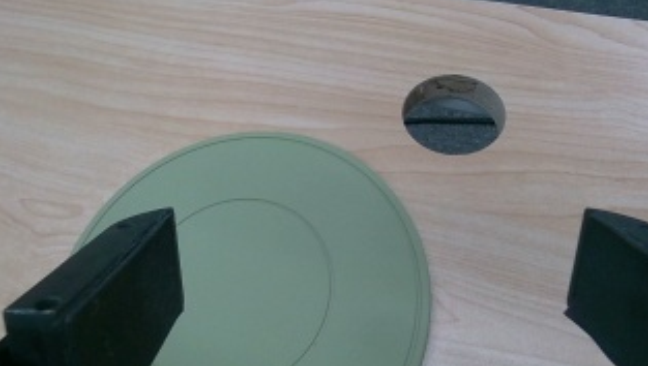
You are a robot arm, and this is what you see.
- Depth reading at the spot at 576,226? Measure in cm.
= 18.7
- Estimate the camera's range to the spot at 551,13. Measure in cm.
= 25.0
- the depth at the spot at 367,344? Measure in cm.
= 17.4
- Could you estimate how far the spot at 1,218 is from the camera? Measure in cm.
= 22.7
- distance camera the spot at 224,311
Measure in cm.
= 18.8
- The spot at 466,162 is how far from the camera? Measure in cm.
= 20.9
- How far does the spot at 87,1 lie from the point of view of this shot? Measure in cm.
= 30.8
